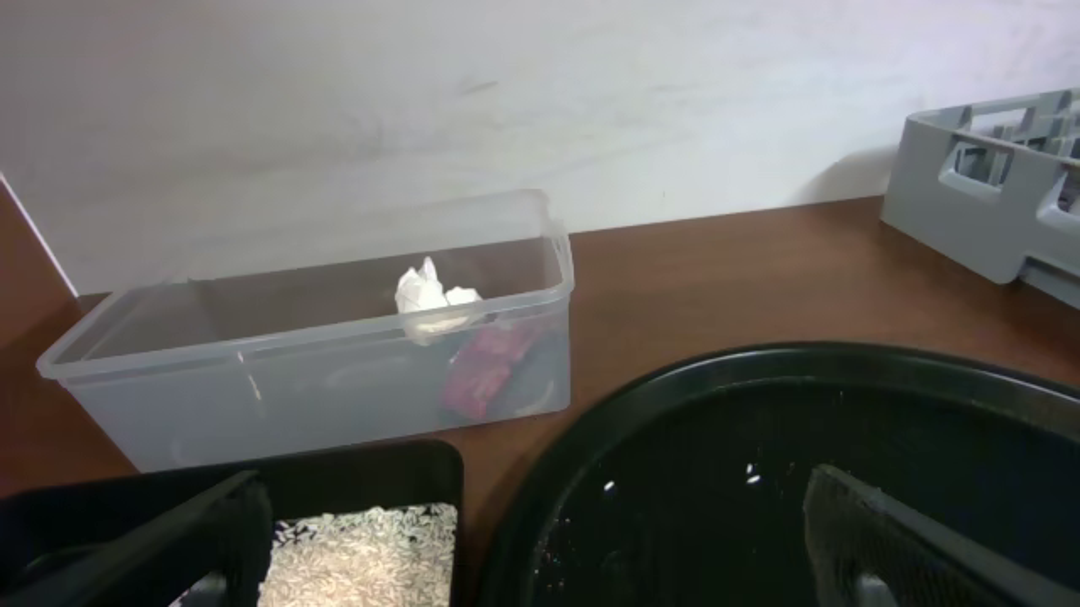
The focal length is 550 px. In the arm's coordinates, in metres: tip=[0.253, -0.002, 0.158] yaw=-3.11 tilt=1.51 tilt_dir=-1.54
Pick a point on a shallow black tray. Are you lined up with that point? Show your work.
Shallow black tray: pixel (647, 523)
Spot straight below the gripper: below the image
Gap right in the image: about 0.036 m
Gap up in the image: about 0.124 m
Image right, in the arm's axes = (cos(yaw), sin(yaw)) = (cos(-3.11), sin(-3.11)) = (-1.000, -0.032)
Image up, in the arm's axes = (-sin(yaw), cos(yaw)) = (0.032, -1.000)
Move = gap right * image right + gap up * image up = 0.036 * (-1.000, -0.032) + 0.124 * (0.032, -1.000) = (-0.032, -0.125) m
Goal = tip + move = (0.253, -0.002) + (-0.032, -0.125) = (0.221, -0.127) m
Distance to move = sqrt((-0.032)^2 + (-0.125)^2) = 0.129 m
Lined up (within 0.02 m)? 0.129 >= 0.02, so no
